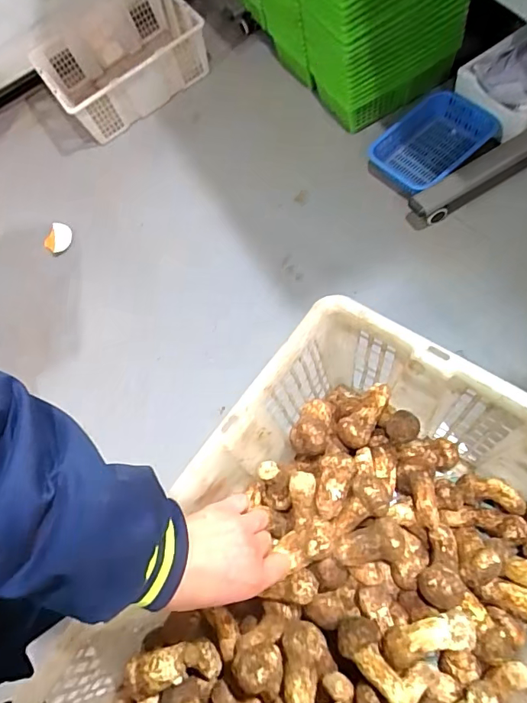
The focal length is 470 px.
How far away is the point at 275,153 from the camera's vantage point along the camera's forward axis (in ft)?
4.467

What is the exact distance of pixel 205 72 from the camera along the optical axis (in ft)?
5.057

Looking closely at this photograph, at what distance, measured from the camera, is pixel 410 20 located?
1041 millimetres

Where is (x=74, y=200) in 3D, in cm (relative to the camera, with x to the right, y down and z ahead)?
(-58.5, -46.7, 146.3)

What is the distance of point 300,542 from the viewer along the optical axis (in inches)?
17.14

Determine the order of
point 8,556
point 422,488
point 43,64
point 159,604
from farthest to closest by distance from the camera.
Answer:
1. point 43,64
2. point 422,488
3. point 159,604
4. point 8,556

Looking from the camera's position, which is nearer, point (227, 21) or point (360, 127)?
point (360, 127)

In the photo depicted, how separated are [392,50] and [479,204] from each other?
0.406 metres

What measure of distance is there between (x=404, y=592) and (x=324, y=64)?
119.0 centimetres

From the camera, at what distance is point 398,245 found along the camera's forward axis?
3.785 ft

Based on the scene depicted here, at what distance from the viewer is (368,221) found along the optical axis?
1181 mm

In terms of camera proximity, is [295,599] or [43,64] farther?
[43,64]

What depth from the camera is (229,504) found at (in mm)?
404

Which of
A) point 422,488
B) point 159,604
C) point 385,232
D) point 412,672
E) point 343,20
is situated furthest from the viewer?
point 385,232

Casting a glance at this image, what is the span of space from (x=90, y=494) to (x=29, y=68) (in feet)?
5.588

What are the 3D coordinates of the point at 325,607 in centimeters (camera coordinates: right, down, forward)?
(5.8, 23.8, 43.9)

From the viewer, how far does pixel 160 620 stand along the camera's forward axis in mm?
475

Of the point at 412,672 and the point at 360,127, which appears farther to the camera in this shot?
the point at 360,127

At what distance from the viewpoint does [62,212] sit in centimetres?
145.7

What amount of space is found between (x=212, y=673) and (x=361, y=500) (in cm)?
21.7

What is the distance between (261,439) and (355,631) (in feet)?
0.605

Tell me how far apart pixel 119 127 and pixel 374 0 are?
0.855m

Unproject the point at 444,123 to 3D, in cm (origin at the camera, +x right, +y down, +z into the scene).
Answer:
(45.4, -57.3, 118.7)
